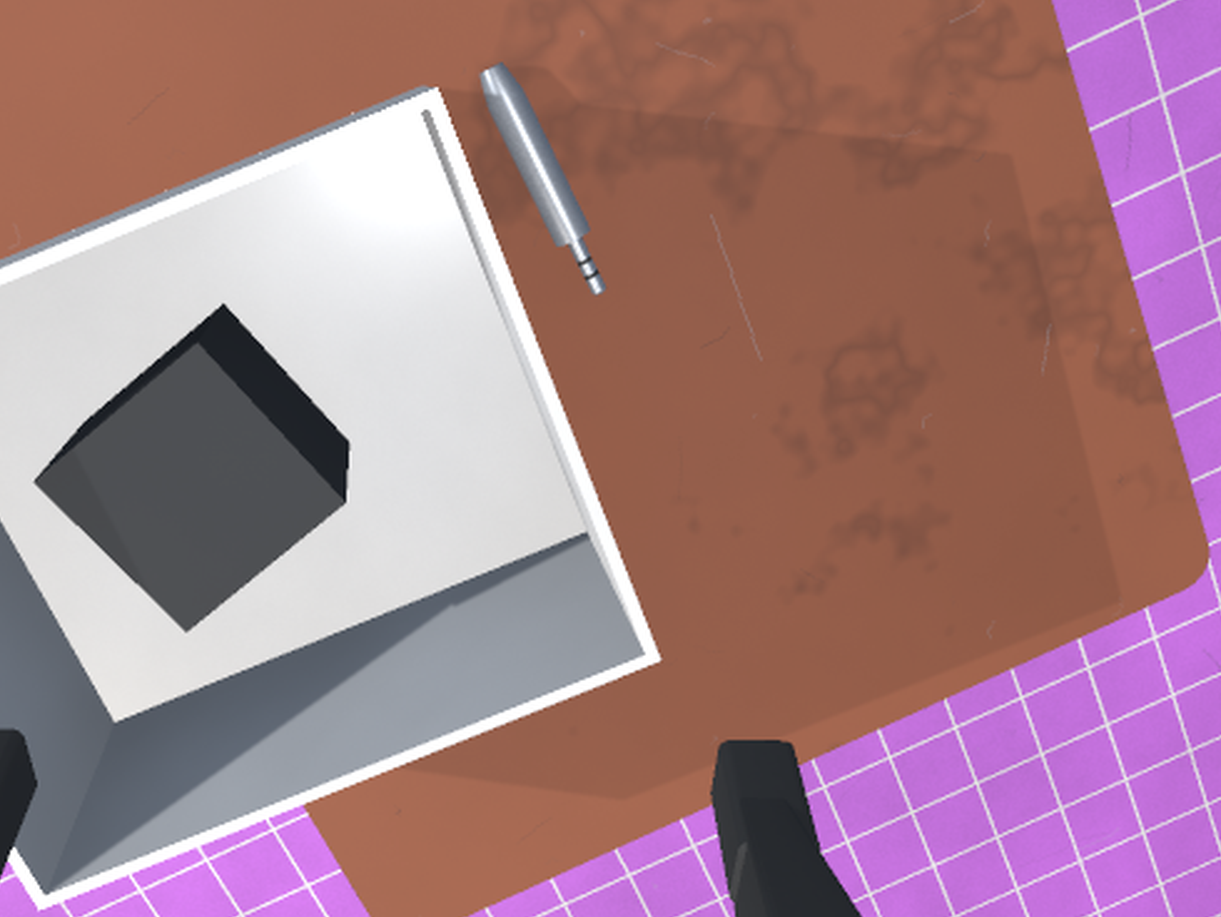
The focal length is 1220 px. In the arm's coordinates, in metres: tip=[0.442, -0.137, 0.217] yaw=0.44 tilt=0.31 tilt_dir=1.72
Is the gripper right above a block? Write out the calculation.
Block: pixel (203, 469)
Where the gripper would land: (373, 426)
Offset right in the picture ≈ -0.034 m
Offset up in the picture ≈ 0.004 m
Picture right, in the arm's axes = (cos(yaw), sin(yaw)) = (cos(0.44), sin(0.44)) = (0.905, 0.426)
Picture up, in the arm's axes = (-sin(yaw), cos(yaw)) = (-0.426, 0.905)
Move = offset right × picture right + offset up × picture up = -0.034 × (0.905, 0.426) + 0.004 × (-0.426, 0.905) = (-0.032, -0.011) m
Goal = tip + move = (0.442, -0.137) + (-0.032, -0.011) = (0.410, -0.148) m
Length of the move = √((-0.032)² + (-0.011)²) = 0.034 m
Lined up (within 0.02 m)? 0.034 ≥ 0.02, so no
